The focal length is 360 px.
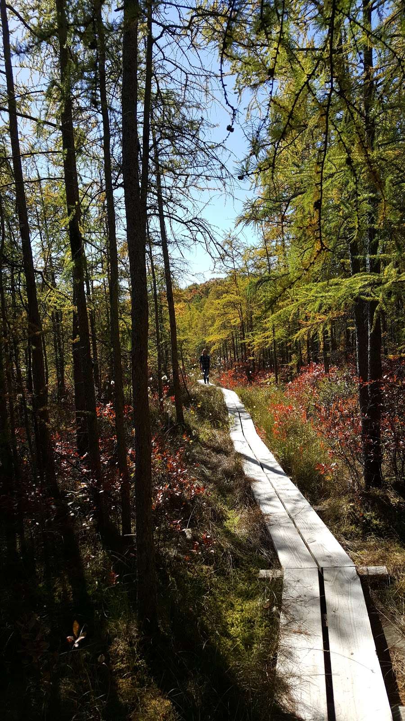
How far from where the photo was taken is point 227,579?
432 cm

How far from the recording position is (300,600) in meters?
3.47

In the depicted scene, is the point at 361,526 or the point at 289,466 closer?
the point at 361,526

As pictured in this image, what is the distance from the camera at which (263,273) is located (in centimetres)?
488

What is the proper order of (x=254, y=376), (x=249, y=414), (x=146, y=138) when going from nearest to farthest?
(x=146, y=138) < (x=249, y=414) < (x=254, y=376)

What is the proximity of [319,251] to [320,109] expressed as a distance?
0.80 m

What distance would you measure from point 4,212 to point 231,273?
3258mm

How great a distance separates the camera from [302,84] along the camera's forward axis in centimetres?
232

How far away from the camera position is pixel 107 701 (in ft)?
9.40

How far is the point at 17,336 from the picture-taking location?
13.5ft

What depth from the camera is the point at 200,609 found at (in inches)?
153

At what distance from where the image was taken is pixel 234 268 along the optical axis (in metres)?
4.35

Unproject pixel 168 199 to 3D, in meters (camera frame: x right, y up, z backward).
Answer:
(-0.40, 1.85, -4.16)

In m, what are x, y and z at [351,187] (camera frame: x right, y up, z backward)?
(1.42, 1.65, -3.45)

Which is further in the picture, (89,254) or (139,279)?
(89,254)

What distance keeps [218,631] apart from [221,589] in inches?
23.5

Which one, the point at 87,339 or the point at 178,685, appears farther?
the point at 87,339

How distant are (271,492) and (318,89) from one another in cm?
529

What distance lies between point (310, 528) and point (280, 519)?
451mm

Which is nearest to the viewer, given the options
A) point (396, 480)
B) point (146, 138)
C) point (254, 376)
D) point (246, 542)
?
point (146, 138)

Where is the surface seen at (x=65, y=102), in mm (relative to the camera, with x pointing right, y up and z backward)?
(-1777, 3358, -4711)

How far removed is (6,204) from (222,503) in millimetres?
5951

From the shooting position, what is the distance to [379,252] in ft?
14.5
